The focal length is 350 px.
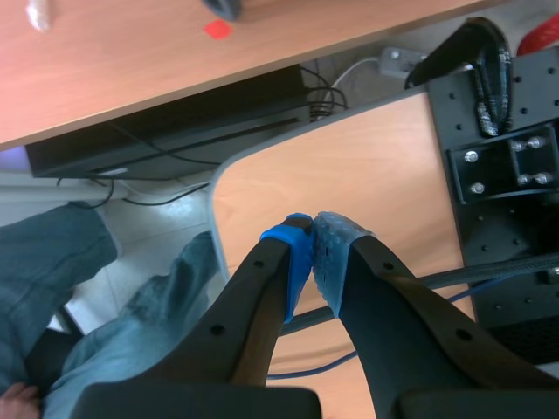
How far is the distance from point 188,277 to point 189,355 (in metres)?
0.80

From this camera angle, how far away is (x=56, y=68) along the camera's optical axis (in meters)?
0.38

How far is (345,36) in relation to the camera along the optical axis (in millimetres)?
350

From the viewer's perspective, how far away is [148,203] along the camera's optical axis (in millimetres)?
1147

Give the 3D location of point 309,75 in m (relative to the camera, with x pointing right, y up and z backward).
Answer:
(0.085, 0.441, -1.073)

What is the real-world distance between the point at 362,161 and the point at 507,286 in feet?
0.62

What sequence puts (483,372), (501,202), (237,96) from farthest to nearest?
(237,96) > (501,202) > (483,372)

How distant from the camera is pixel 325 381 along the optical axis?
36.6 cm

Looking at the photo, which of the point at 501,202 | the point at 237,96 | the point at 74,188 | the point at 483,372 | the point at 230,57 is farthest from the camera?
the point at 74,188

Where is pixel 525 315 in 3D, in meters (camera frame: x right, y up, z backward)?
(0.239, -0.098, -0.334)

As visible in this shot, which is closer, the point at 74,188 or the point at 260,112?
the point at 260,112

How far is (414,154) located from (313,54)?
150 mm

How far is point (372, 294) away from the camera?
9.1 cm

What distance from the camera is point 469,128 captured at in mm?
325

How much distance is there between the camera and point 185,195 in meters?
1.14

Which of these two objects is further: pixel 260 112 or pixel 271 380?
pixel 260 112

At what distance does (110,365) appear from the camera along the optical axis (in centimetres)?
59.4

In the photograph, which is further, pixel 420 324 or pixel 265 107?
pixel 265 107

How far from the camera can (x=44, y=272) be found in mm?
803

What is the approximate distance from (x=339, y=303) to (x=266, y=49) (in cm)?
31.9

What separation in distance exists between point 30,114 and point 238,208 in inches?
10.35

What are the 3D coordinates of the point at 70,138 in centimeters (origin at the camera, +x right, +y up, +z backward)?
(-33.9, 12.5, -54.4)

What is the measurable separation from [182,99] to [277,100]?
144 mm
